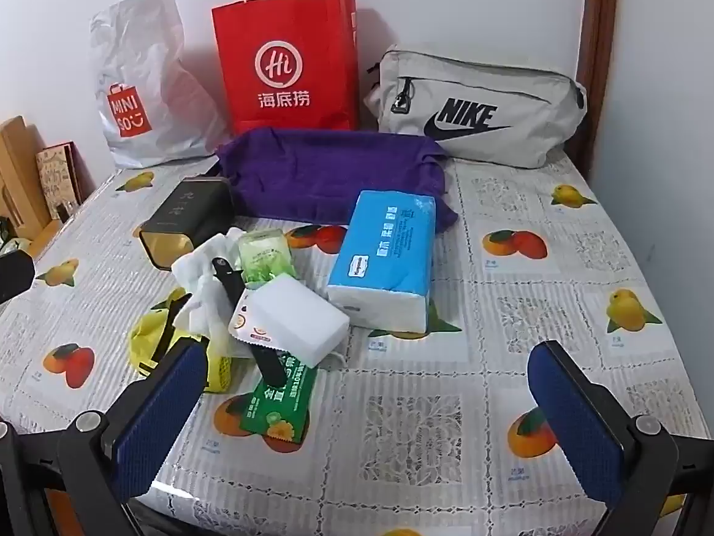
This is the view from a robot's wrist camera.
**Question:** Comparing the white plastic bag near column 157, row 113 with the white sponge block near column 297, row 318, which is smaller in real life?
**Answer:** The white sponge block.

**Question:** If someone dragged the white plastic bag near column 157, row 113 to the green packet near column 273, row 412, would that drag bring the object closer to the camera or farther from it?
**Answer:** Closer.

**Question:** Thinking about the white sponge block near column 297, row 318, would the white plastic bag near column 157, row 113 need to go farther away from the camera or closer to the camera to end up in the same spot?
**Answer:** Closer.

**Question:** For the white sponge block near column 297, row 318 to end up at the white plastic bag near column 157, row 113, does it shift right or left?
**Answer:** Left.

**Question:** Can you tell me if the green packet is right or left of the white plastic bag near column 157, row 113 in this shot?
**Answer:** Right.

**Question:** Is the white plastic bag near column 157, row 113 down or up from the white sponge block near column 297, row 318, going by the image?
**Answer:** Up.

